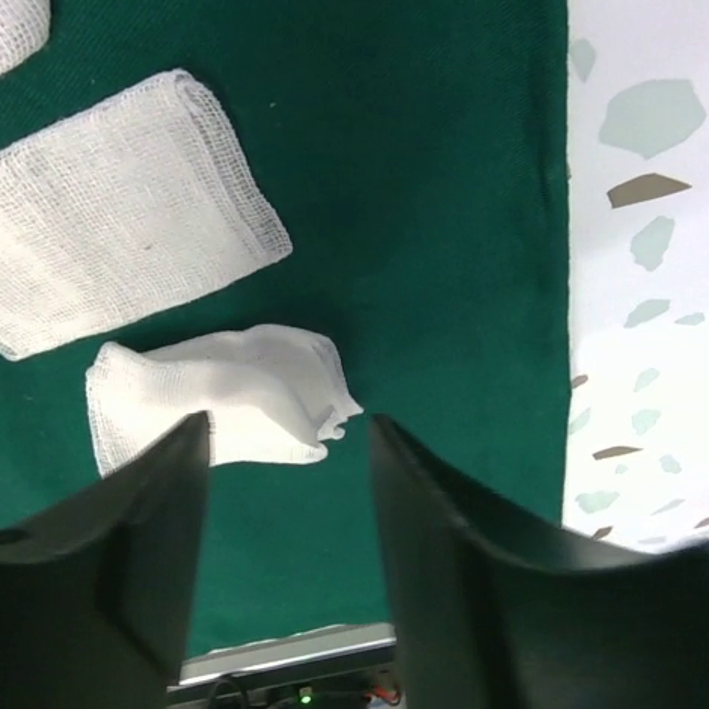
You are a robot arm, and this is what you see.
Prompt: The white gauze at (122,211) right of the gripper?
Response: No.

